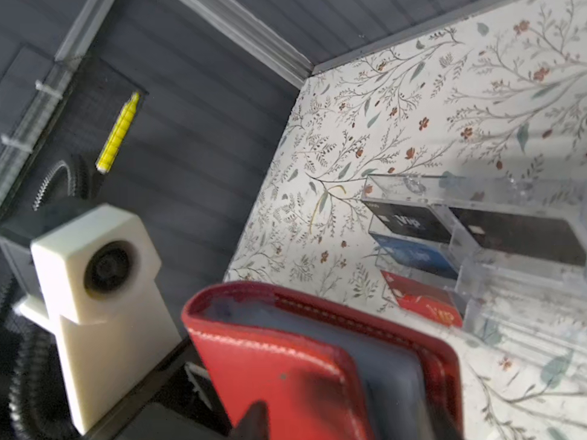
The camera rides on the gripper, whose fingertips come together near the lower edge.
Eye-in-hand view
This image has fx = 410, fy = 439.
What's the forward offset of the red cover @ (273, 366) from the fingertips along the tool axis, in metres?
~0.011 metres

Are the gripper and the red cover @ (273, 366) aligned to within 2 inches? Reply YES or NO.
YES

